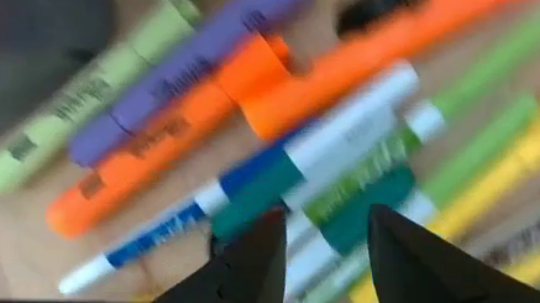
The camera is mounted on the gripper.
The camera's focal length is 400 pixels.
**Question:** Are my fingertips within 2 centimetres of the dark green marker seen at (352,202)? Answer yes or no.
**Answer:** No

